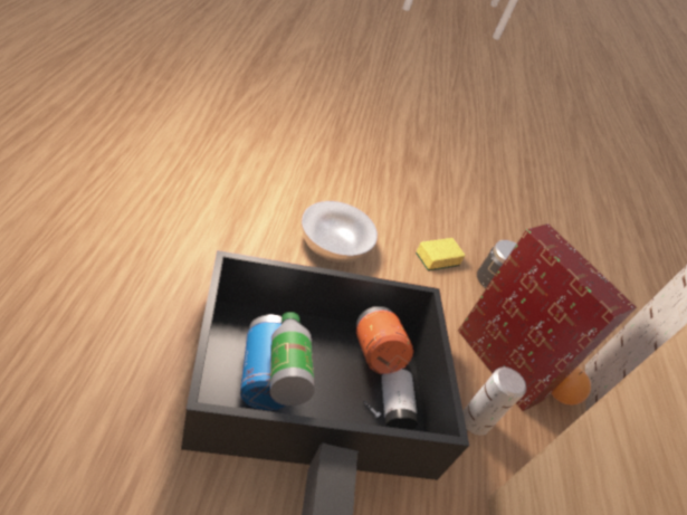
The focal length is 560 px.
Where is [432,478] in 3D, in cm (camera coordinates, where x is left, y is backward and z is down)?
(-13.9, -88.8, 34.6)

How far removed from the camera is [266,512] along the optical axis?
78.5 cm

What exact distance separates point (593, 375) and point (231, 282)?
0.707 meters

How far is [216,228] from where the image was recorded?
1148mm

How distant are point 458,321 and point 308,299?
325mm

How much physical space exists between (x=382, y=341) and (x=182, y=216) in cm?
51.2

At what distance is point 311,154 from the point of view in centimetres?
142.0

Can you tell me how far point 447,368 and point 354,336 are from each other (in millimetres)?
204

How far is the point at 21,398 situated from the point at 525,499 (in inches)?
28.80

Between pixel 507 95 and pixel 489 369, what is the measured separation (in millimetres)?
1203

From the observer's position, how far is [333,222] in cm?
123.1

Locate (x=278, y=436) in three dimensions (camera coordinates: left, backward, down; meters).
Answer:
(0.091, -0.786, 0.251)

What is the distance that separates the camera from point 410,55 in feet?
6.546

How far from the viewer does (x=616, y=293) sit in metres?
0.883

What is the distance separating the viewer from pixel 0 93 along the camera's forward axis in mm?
1267

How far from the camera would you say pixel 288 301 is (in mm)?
1021

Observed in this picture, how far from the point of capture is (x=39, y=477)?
0.732 metres

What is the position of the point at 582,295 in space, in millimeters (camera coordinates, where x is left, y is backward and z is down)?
(-362, -881, 58)
